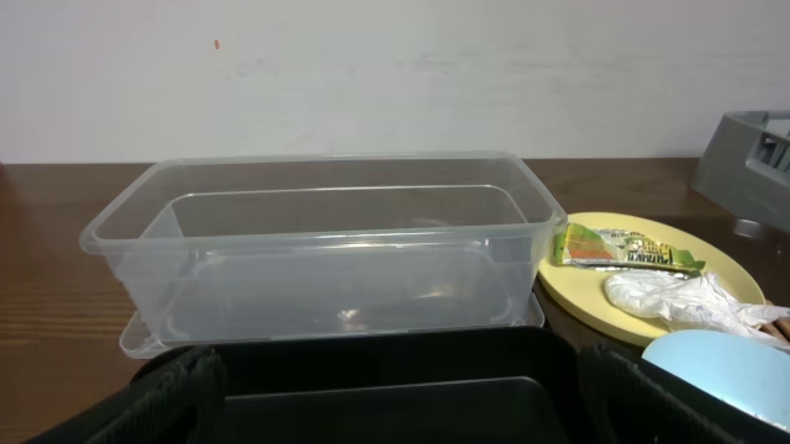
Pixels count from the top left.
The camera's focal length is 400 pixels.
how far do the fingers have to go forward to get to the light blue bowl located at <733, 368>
0.110 metres.

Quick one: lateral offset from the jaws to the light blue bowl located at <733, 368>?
Right by 0.208 metres.

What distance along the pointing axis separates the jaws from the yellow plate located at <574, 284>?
0.228 metres.

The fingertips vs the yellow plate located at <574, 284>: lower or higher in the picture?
Lower.

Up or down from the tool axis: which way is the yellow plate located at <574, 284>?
Down.

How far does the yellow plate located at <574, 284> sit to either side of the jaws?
Right by 0.159 metres.

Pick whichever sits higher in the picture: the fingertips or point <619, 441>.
The fingertips.

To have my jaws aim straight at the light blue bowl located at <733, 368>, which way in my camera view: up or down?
Down.

